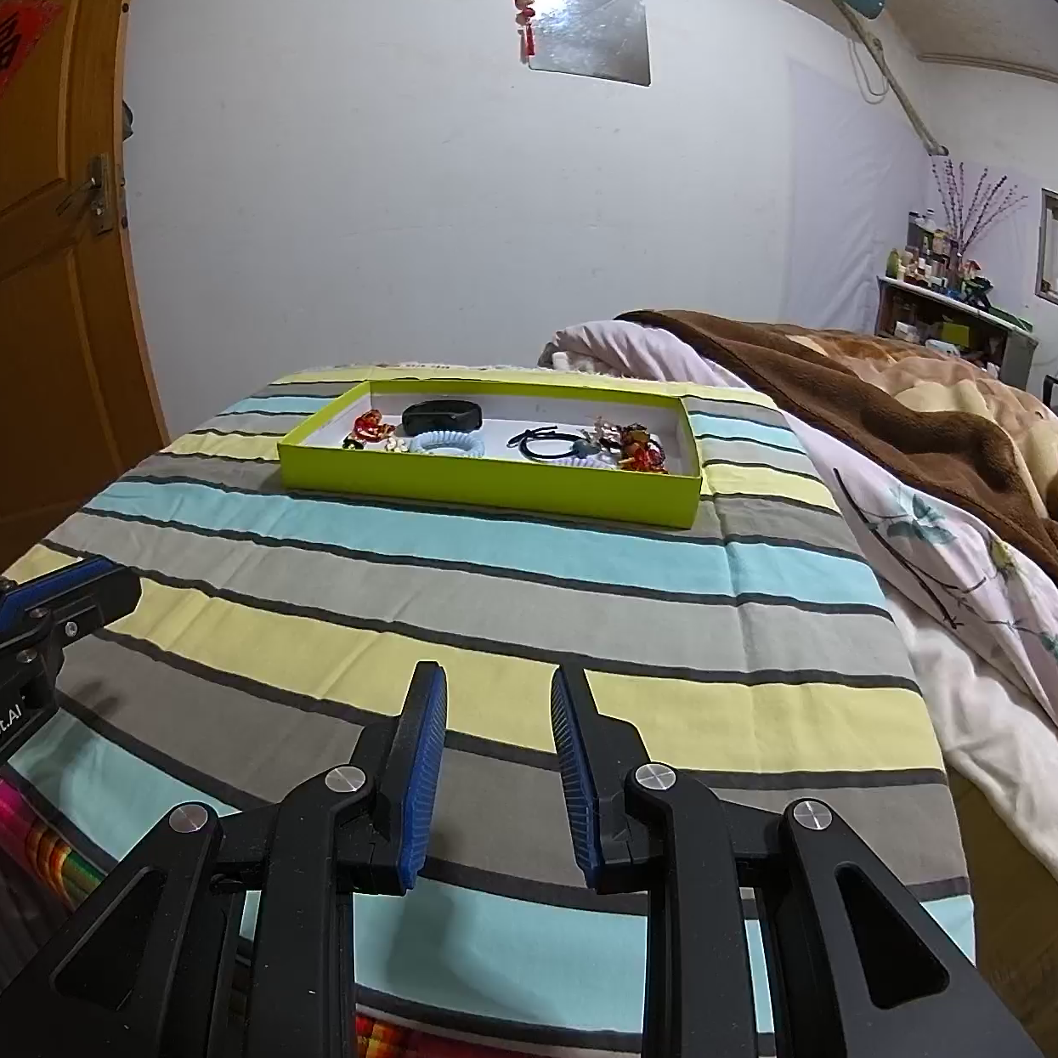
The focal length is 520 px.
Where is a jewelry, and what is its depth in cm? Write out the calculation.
Pixel: (429, 438)
Opposite edges: (410, 441), (483, 445)
Apparent size = √((483 - 410)² + (445 - 441)²) = 73 px
Real size ≈ 5.4 cm
Depth = focal length × real size / apparent size = 520 × 5.4 / 73 = 38.5 cm
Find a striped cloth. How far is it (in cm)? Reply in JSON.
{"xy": [745, 638], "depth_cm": 22.2}
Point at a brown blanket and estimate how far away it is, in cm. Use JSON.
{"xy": [930, 438], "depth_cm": 50.0}
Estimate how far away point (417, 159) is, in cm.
109.0
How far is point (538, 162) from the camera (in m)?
1.17
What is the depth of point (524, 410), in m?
0.44
